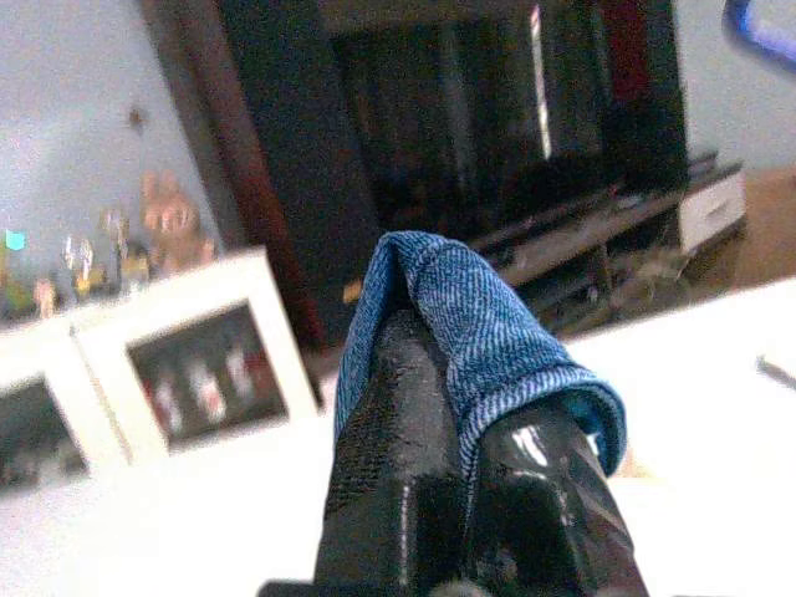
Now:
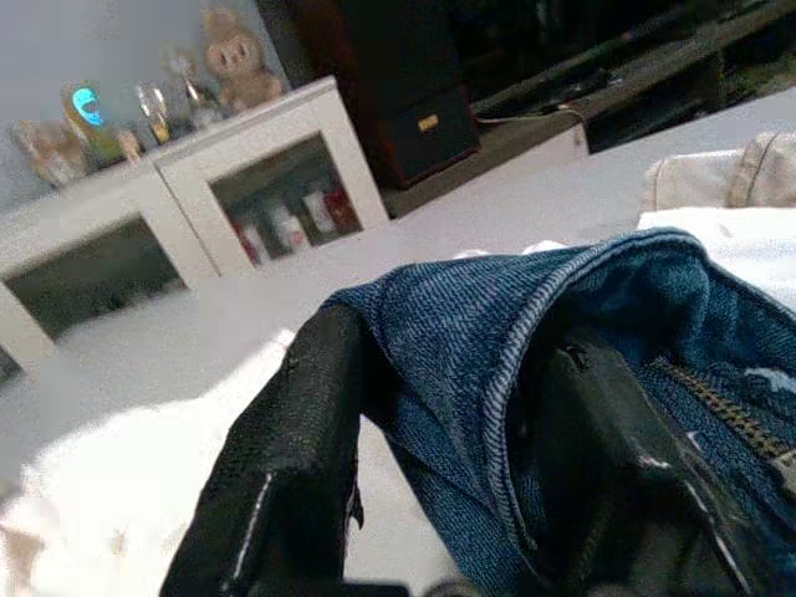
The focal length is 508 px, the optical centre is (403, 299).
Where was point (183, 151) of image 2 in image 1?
[103, 309]
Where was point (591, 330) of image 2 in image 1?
on the gripper
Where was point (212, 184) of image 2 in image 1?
[129, 349]
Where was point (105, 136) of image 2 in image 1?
[21, 281]
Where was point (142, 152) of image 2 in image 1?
[58, 303]
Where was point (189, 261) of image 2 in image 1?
[90, 425]
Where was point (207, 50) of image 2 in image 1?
[145, 215]
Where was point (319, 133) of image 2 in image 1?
[246, 300]
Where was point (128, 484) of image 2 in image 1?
out of view
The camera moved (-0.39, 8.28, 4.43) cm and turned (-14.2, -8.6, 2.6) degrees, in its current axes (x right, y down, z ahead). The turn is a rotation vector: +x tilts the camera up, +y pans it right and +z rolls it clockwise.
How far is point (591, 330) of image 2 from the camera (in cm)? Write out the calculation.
Match in image 1: it moves with the camera, so can't triangulate
Estimated depth ≈ 7.5 cm
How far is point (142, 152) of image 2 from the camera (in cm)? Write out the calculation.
Match in image 1: (58, 303)
Lens distortion: small
With the camera's turn undone = (58, 303) rotated by (14.2, 8.6, -2.6) degrees = (151, 193)
Shift in y = 193 - 152 = 41 px
Pixels from centre = 193 - 299 = -106 px
Depth = (focal length × move down - pixels from centre × move ahead) / shift = (508 × 8.28 - (-106) × 4.43) / 41 = (4206.24 - (-469.58)) / 41 = 4675.82 / 41 = 114.0 cm
